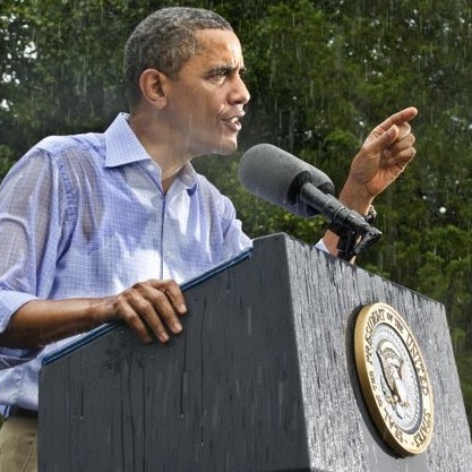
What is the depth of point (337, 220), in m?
4.437
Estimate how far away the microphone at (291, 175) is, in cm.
453.5
